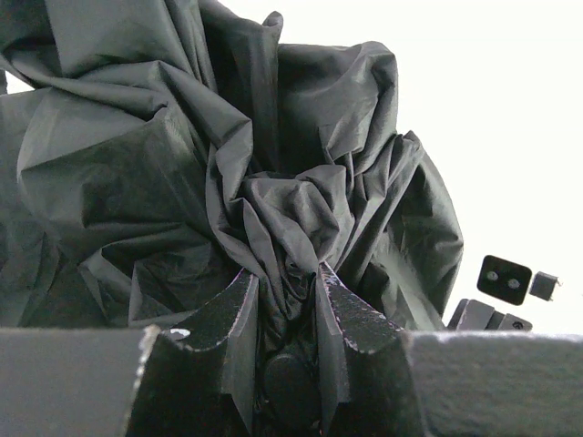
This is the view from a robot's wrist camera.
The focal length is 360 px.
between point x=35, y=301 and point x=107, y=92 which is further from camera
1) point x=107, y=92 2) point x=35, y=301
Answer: 2
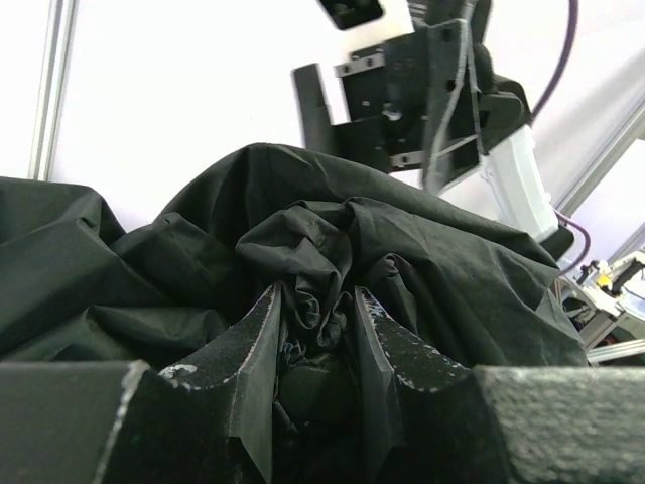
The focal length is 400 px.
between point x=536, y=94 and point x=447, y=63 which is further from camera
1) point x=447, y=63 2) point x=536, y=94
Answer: 2
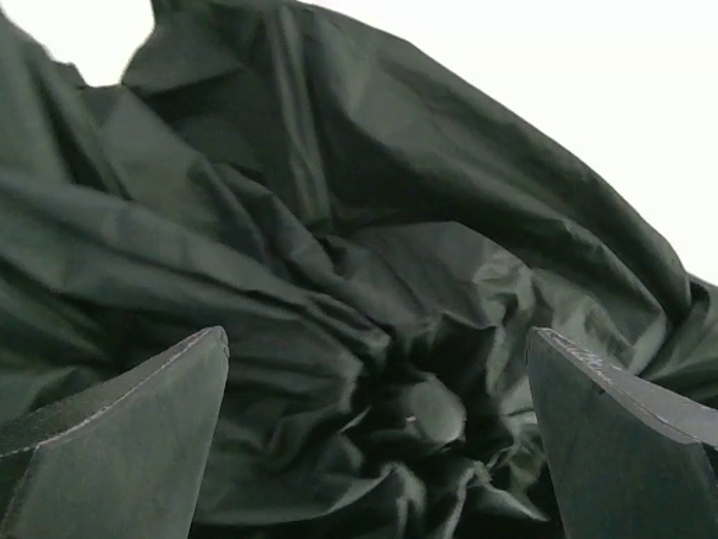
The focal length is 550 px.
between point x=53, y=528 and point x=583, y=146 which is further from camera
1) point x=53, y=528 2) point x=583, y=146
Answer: 2
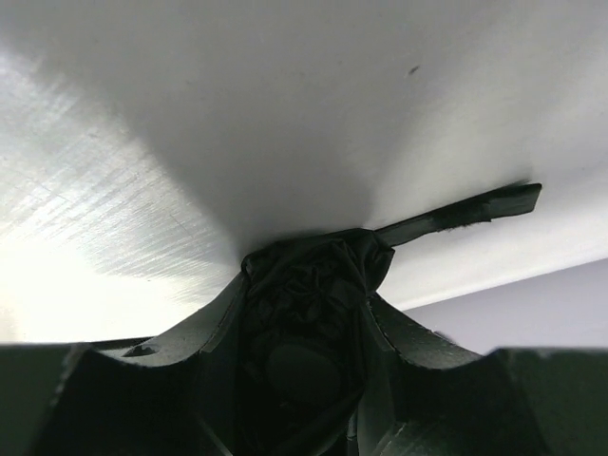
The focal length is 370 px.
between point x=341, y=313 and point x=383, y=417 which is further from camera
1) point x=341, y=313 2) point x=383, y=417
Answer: 1
